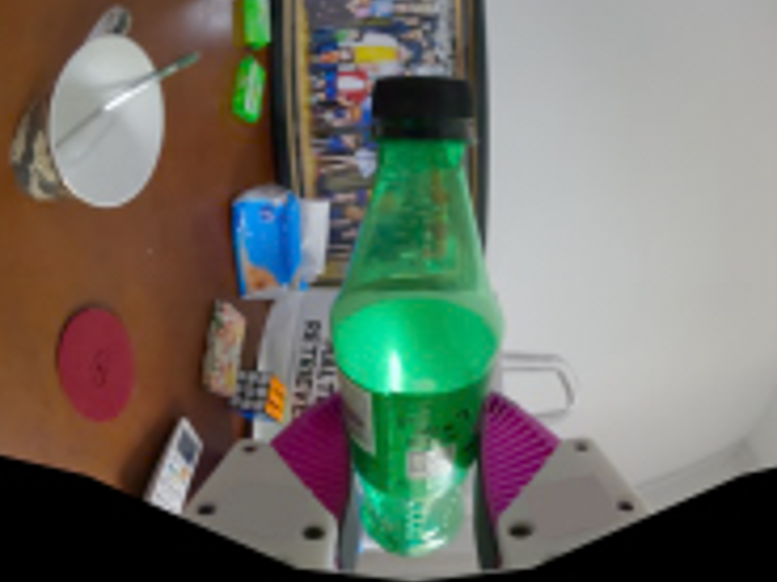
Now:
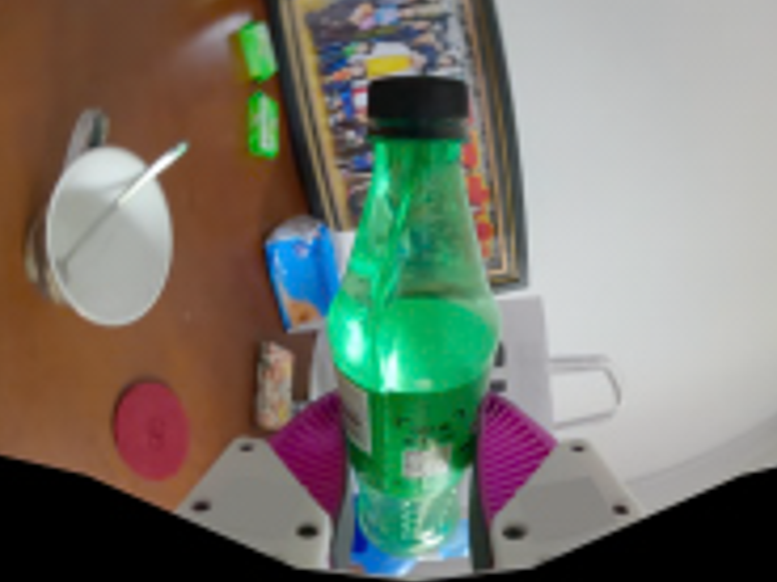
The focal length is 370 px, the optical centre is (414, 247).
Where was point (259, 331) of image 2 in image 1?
[215, 288]
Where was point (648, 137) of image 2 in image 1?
[614, 154]
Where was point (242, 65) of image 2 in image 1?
[241, 29]
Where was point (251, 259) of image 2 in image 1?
[217, 216]
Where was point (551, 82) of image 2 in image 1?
[526, 91]
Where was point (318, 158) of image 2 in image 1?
[295, 133]
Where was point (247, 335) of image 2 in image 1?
[202, 290]
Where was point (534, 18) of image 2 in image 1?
[518, 31]
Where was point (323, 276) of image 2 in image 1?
[284, 245]
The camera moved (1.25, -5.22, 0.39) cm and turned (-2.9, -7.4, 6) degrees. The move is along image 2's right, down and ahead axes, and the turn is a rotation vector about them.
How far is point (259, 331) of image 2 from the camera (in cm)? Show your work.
Same point in image 1: (215, 288)
Lens distortion: too large to triangulate
Estimated depth ≈ 42.5 cm
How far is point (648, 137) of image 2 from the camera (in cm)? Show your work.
Same point in image 1: (614, 154)
Lens distortion: too large to triangulate
Estimated depth ≈ 57.4 cm
